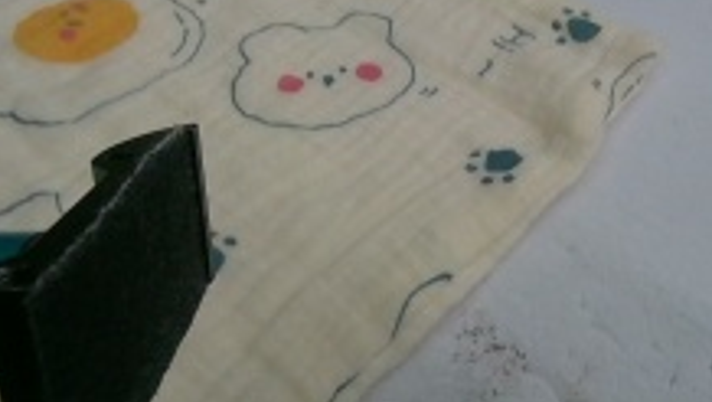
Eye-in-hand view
**Question:** Guess how far pixel (635, 259) is from the lens. Answer in cm. Return JSON.
**Answer:** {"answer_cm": 17.4}

**Question:** Say how far pixel (703, 315) is from the cloth @ (135, 70). Answer in cm. Return JSON.
**Answer:** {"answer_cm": 17.3}

**Question:** Is pixel (609, 390) or is the cloth @ (135, 70) the farther one from the camera? Return JSON.
**Answer:** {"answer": "cloth @ (135, 70)"}

**Question:** Pixel (269, 171) or pixel (27, 263), which one's closer? Return JSON.
**Answer:** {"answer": "pixel (27, 263)"}

**Question:** How far away does pixel (703, 315) sit from the point where this was shot in cm? Return JSON.
**Answer:** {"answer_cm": 16.5}

**Question:** Let me know the depth of pixel (377, 308). Answer in cm. Return JSON.
**Answer:** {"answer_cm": 17.1}

